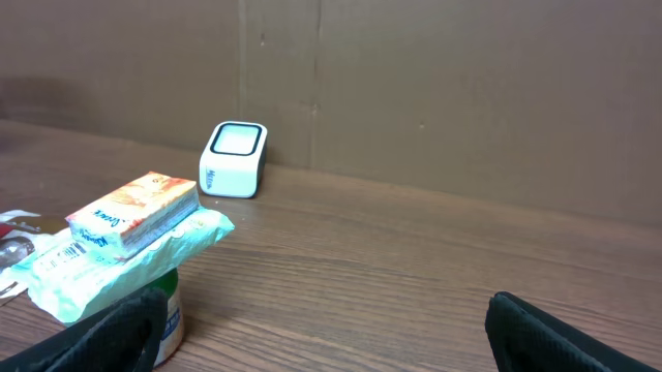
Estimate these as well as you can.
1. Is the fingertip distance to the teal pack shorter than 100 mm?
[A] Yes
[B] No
B
